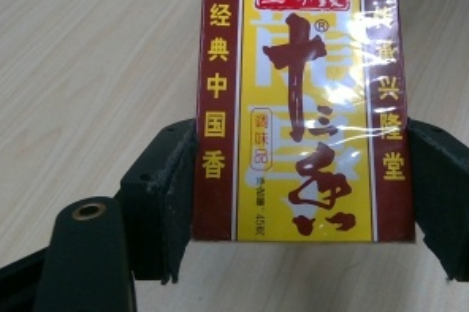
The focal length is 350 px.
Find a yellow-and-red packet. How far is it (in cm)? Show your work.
Pixel: (303, 179)
Opposite edges: (200, 87), (403, 87)
Size in the image = 403 - 200 = 203 px
Physical size ≈ 5.3 cm
Depth = focal length × physical size / size in the image = 350 × 5.3 / 203 = 9.1 cm
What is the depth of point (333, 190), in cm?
8.5
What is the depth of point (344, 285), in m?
0.140
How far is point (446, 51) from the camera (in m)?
0.189
